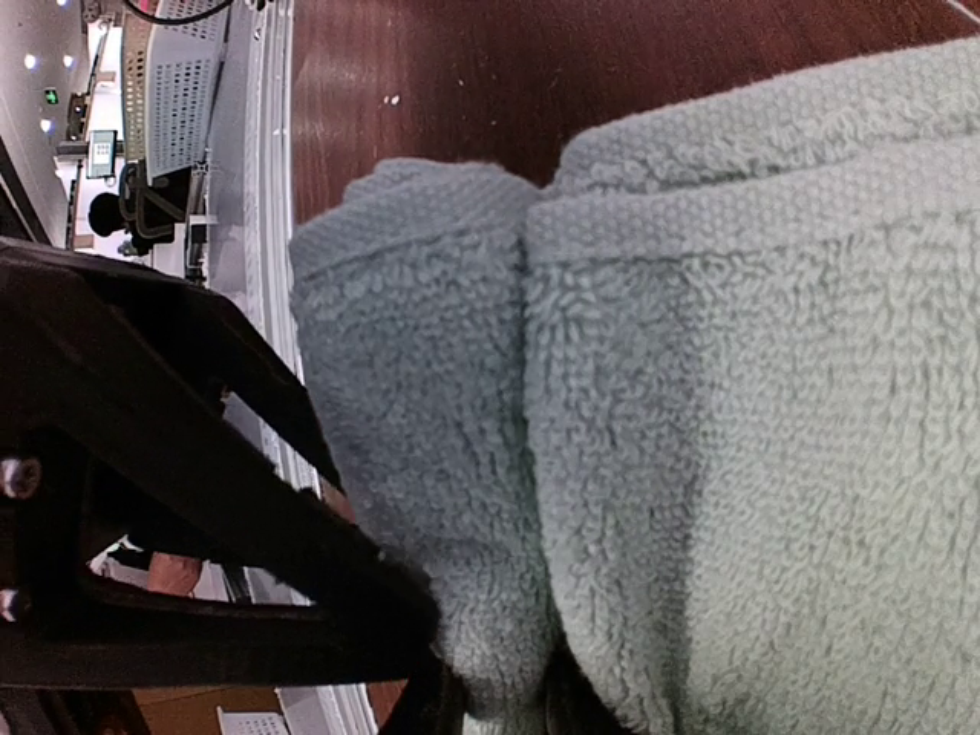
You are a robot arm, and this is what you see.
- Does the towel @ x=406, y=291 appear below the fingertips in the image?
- no
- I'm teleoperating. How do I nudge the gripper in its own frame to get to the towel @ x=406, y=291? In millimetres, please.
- left 13 millimetres, up 70 millimetres, back 0 millimetres
